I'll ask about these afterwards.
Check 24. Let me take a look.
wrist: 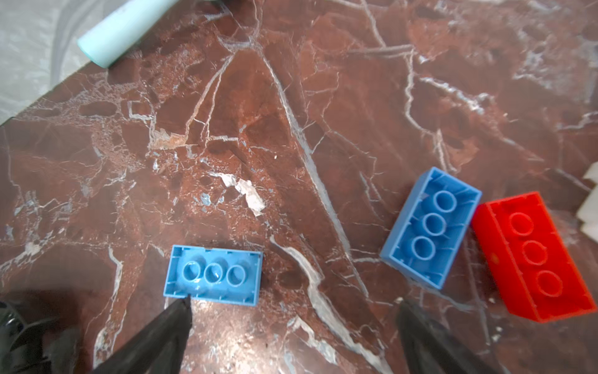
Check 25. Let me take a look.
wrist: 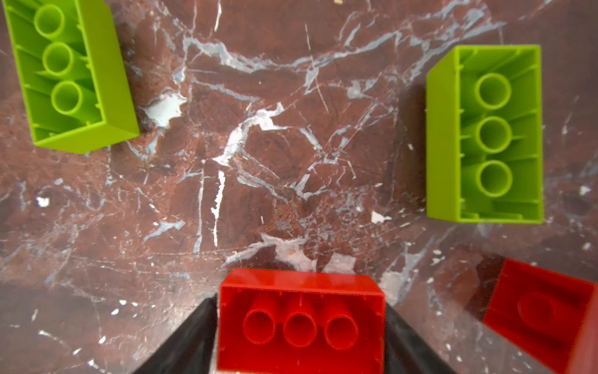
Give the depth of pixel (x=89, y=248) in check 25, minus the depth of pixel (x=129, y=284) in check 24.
-2.0 inches
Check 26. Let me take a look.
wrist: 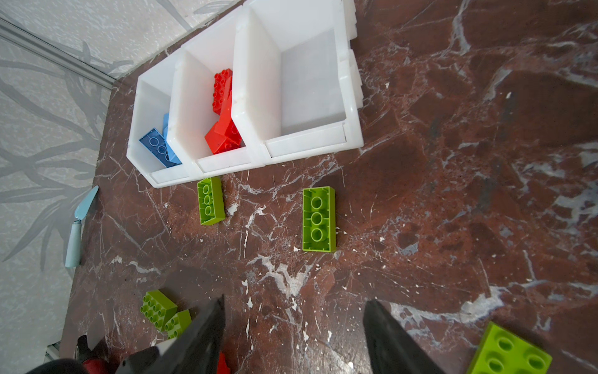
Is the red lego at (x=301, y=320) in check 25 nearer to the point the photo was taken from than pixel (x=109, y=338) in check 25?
yes
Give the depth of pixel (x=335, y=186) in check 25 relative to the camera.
~4.1 inches
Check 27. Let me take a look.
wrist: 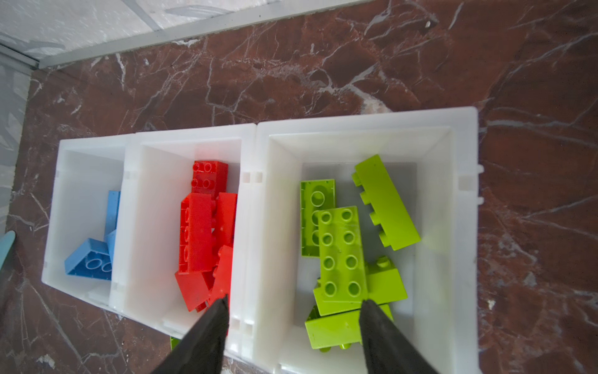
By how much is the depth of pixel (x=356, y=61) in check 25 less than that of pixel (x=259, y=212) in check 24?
2.3 inches
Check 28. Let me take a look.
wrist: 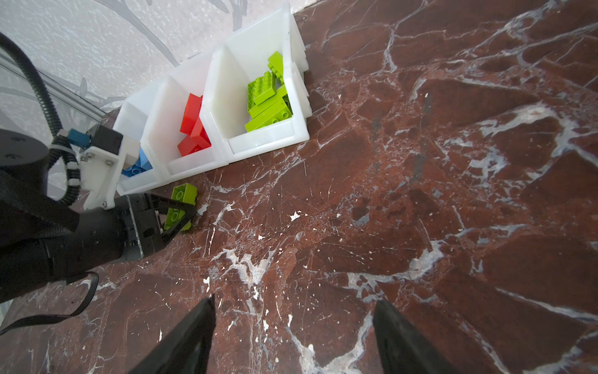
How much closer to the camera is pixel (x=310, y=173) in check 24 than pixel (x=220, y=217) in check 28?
5.1 inches
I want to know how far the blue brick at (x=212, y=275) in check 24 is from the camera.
~5.9 inches
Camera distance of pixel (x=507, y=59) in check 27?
~6.3 inches
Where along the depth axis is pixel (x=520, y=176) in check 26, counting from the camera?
~6.7 inches
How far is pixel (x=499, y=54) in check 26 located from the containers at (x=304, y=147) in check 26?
~7.6 inches
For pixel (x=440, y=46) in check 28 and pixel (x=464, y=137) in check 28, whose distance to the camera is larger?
pixel (x=440, y=46) in check 28
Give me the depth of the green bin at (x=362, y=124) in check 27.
~4.6 inches
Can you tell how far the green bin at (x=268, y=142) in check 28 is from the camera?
~10.4 inches
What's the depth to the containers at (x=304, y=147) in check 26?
~9.1 inches
